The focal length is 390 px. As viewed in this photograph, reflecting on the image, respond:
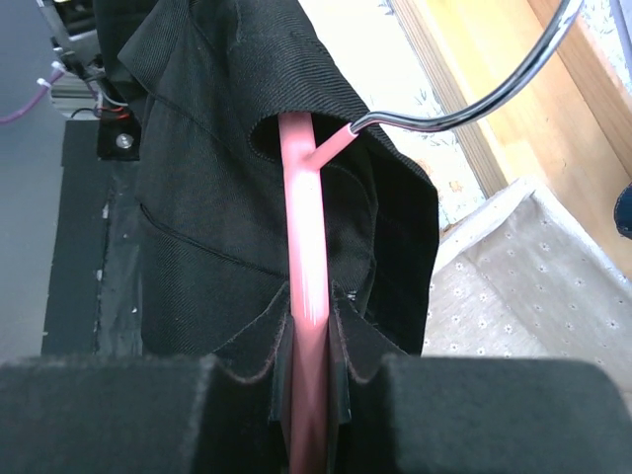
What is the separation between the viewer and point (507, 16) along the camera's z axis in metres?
0.604

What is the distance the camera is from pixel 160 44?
19.2cm

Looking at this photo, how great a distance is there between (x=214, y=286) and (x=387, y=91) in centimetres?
46.8

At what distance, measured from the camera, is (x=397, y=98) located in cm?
55.1

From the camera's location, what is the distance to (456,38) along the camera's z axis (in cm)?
58.3

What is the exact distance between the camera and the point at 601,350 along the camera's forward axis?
0.382 m

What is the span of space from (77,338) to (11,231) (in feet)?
0.503

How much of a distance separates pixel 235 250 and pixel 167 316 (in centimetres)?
4.2

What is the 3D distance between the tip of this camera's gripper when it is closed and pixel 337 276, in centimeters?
2.0

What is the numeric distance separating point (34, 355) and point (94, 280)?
0.324ft

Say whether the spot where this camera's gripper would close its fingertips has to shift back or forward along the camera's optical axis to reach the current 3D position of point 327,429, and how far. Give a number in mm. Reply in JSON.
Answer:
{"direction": "back", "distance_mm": 46}

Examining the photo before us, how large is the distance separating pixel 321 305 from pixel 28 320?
1.521 ft

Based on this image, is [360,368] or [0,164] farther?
[0,164]

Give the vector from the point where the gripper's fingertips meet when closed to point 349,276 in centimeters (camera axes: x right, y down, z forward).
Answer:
(1.5, -0.4, 1.8)

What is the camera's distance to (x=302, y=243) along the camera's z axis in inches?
4.38

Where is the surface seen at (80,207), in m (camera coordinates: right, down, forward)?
(-0.287, -0.041, 0.468)

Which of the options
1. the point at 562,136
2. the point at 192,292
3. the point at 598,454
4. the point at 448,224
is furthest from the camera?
the point at 562,136

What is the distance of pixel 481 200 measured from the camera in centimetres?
52.6

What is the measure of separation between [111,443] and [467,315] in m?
0.493

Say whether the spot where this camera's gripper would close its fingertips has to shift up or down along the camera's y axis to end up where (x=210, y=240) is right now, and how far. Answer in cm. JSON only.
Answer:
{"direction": "up", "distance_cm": 2.0}

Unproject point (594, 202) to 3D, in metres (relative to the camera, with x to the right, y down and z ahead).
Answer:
(0.390, -0.054, 0.537)

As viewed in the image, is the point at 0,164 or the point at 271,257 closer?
the point at 271,257

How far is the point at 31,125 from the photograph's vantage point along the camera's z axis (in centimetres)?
48.8

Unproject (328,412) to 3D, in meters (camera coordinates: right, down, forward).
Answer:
(0.003, 0.046, 0.104)

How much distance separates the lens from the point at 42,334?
1.409 ft

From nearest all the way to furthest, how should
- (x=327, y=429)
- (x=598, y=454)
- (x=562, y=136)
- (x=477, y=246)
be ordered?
1. (x=598, y=454)
2. (x=327, y=429)
3. (x=477, y=246)
4. (x=562, y=136)
